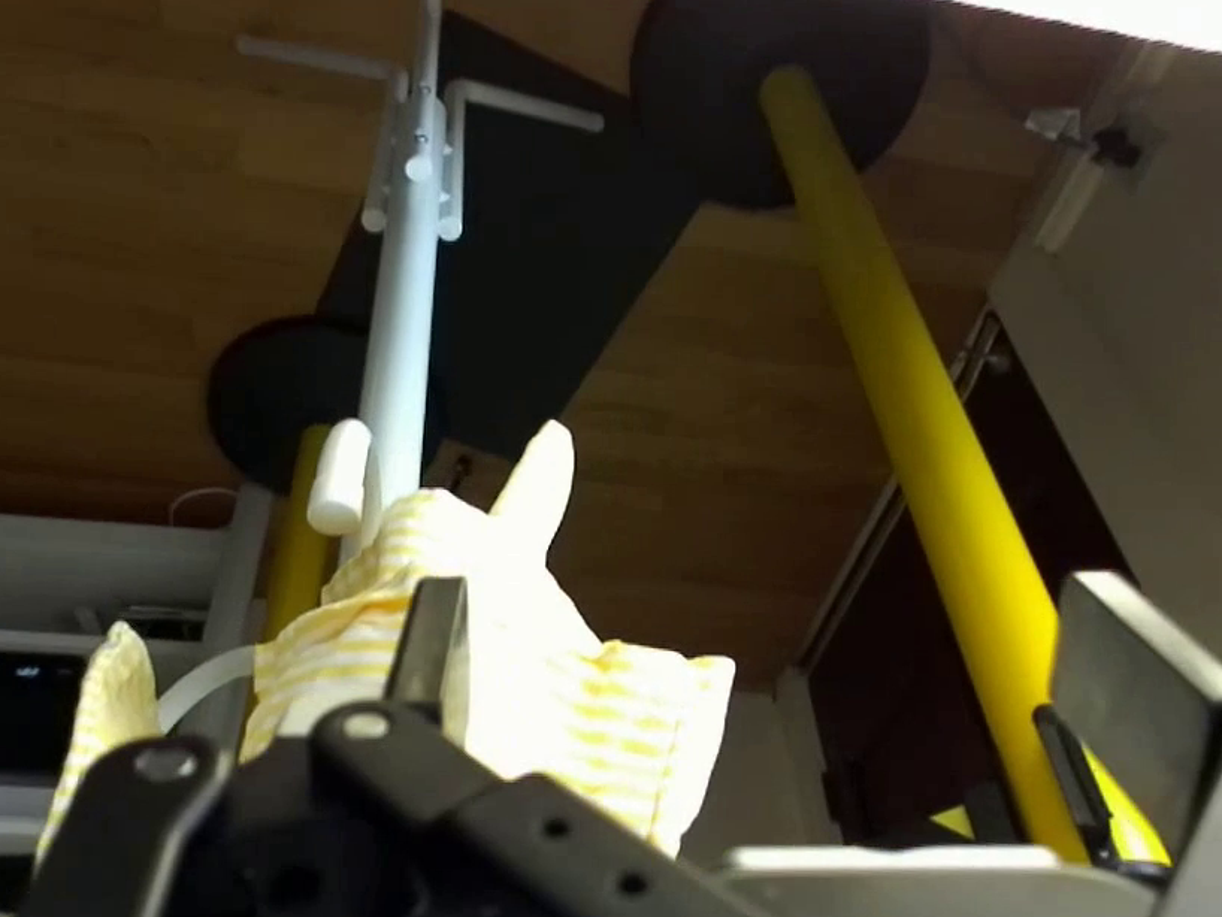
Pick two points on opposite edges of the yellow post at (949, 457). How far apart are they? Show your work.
Real size ≈ 6.3 cm
Edges: (896, 477), (979, 447)
Apparent size = √((979 - 896)² + (477 - 447)²) = 88 px
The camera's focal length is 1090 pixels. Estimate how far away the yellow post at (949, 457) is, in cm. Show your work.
Distance = focal length × real size / apparent size = 1090 × 6.3 / 88 = 78.0 cm
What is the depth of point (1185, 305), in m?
1.16
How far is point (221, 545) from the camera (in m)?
1.74
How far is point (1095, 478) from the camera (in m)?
1.25
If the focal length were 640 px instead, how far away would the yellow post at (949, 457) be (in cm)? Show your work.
Distance = focal length × real size / apparent size = 640 × 6.3 / 88 = 45.8 cm
